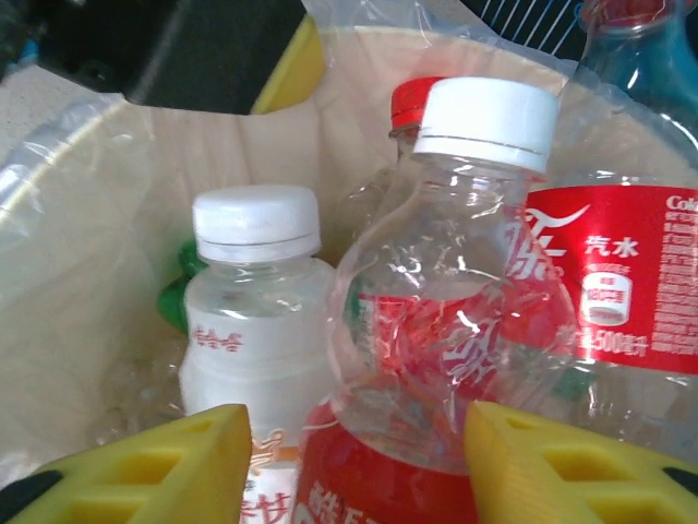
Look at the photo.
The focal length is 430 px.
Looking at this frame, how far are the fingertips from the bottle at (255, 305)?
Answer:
About 2.4 in.
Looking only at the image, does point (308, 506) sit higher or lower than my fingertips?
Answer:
Lower.
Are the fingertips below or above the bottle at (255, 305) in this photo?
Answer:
Below.
